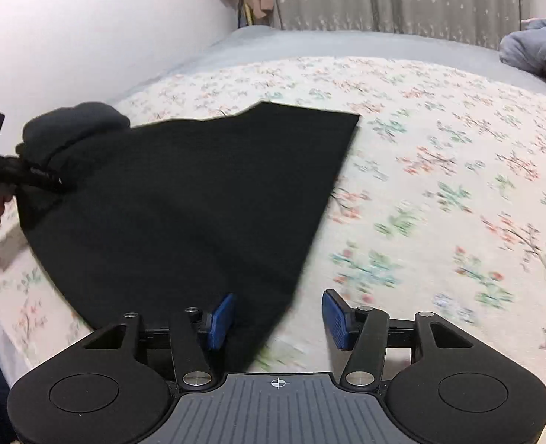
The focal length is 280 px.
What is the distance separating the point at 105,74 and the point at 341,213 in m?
1.675

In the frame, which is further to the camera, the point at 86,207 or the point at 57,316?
the point at 86,207

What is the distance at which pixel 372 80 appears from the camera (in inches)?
14.21

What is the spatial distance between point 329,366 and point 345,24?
2171mm

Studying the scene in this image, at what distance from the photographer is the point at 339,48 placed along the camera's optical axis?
0.631 metres

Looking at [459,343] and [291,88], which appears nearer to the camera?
[459,343]

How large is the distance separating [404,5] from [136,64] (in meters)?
1.819

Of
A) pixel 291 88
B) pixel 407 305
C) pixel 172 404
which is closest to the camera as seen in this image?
pixel 172 404

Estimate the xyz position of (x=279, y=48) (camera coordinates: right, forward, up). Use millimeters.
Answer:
(16, 723, 520)

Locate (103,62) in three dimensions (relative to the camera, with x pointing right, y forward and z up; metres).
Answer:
(-0.975, 1.192, 0.920)

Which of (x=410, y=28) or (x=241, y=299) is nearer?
(x=241, y=299)

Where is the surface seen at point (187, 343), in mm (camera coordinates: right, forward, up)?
(-25, 74, -35)

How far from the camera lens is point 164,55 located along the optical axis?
61.07 inches

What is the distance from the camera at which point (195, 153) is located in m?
0.277

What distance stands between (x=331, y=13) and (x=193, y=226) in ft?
6.947

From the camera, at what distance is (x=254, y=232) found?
0.619 ft

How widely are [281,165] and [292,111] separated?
4.28 inches

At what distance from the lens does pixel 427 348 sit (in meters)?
0.062

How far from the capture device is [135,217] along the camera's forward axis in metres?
0.208

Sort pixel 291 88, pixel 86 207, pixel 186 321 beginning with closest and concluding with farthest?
pixel 186 321, pixel 86 207, pixel 291 88

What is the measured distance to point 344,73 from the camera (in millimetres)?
398

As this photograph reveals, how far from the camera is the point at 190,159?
10.60 inches

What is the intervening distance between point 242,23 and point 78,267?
2343 mm
